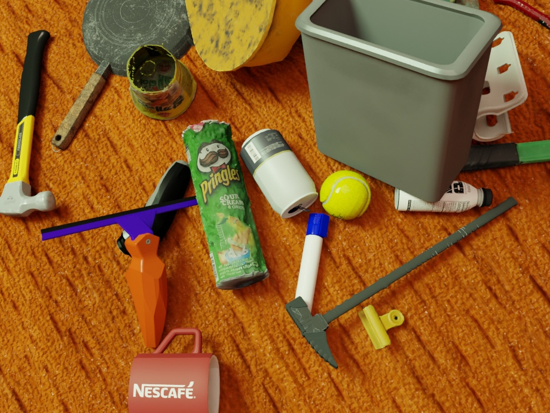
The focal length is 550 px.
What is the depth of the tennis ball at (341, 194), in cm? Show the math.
Edge pixels: (319, 194), (370, 194)
Real size across the view: about 6.8 cm
Size in the image = 370 - 319 = 51 px
Distance from the camera = focal length * real size / size in the image = 550 * 6.8 / 51 = 73.3 cm
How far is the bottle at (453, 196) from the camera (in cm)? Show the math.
Edge pixels: (394, 201), (492, 193)
Real size across the view: about 12.7 cm
Size in the image = sqrt((492 - 394)^2 + (201 - 193)^2) = 98 px
Distance from the camera = focal length * real size / size in the image = 550 * 12.7 / 98 = 71.3 cm
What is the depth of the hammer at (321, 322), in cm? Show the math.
Edge pixels: (328, 363), (512, 197)
Real size across the view: about 30.9 cm
Size in the image = sqrt((512 - 328)^2 + (363 - 197)^2) = 248 px
Distance from the camera = focal length * real size / size in the image = 550 * 30.9 / 248 = 68.5 cm
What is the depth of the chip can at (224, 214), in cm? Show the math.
Edge pixels: (201, 121), (244, 287)
Real size across the view: about 22.9 cm
Size in the image = sqrt((244 - 201)^2 + (287 - 121)^2) = 171 px
Distance from the camera = focal length * real size / size in the image = 550 * 22.9 / 171 = 73.7 cm
